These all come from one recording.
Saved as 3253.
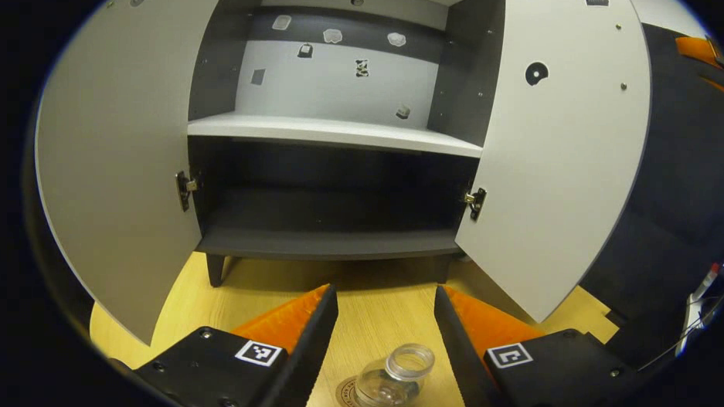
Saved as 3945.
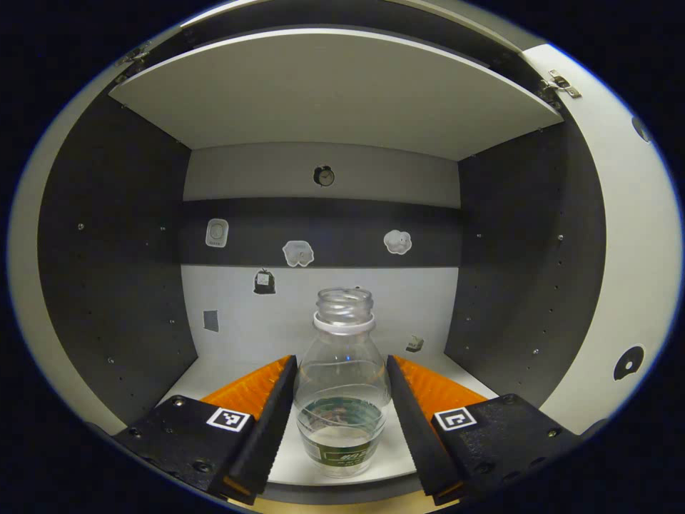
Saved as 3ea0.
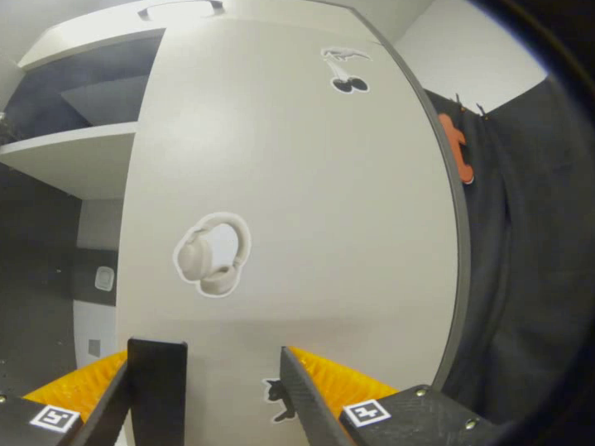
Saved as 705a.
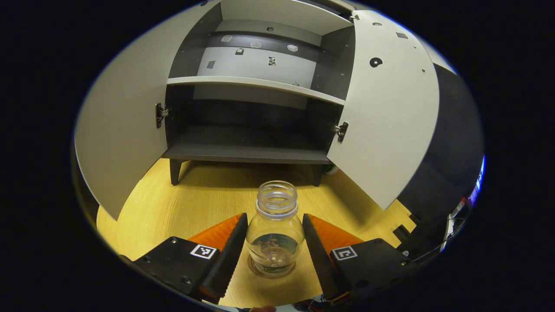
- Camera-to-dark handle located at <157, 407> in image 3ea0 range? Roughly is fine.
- Approximately 0.10m.
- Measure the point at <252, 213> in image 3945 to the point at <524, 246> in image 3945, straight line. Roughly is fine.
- I get 0.38m.
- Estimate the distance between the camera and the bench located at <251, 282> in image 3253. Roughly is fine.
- 0.42m or so.
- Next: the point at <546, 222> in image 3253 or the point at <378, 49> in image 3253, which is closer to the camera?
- It's the point at <546, 222> in image 3253.
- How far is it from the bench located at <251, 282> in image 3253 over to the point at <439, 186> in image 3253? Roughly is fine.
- Straight line: 0.44m.
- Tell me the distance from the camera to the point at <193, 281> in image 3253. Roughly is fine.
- Looks like 0.38m.
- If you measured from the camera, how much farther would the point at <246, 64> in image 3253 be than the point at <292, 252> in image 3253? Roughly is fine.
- Roughly 0.10m.
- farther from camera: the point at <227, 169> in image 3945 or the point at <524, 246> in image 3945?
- I'd go with the point at <227, 169> in image 3945.
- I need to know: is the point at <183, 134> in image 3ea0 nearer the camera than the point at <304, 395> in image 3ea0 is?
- No.
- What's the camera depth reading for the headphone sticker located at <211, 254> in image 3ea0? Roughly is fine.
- Roughly 0.15m from the viewpoint.
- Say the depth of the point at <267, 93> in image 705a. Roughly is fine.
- Looks like 0.48m.
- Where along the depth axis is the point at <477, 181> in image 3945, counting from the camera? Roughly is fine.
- About 0.31m.
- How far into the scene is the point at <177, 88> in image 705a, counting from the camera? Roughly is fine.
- The point at <177, 88> in image 705a sits about 0.24m away.
